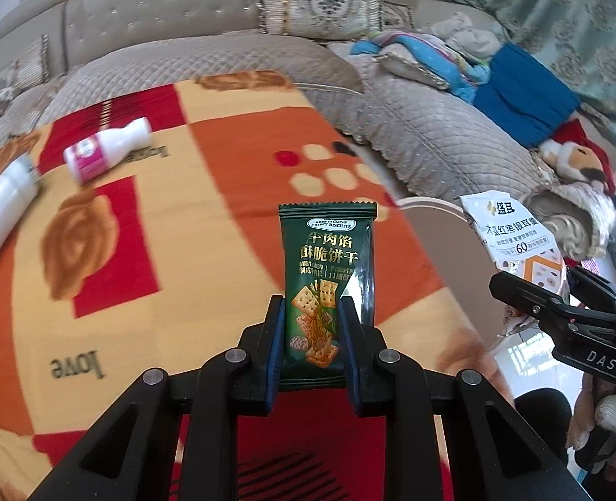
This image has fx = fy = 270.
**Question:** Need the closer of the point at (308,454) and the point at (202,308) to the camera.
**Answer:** Between the point at (308,454) and the point at (202,308), the one that comes first in depth is the point at (308,454).

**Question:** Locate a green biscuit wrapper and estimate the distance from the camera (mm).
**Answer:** (326,269), 118 mm

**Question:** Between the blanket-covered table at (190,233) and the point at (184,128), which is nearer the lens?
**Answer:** Looking at the point at (184,128) and the blanket-covered table at (190,233), what sits nearer the lens is the blanket-covered table at (190,233).

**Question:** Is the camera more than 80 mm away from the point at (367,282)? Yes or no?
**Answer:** Yes.

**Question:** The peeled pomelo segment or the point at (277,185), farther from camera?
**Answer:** This image doesn't seem to have a peeled pomelo segment in it.

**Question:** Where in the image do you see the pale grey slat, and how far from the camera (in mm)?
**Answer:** This image doesn't seem to have a pale grey slat in it.

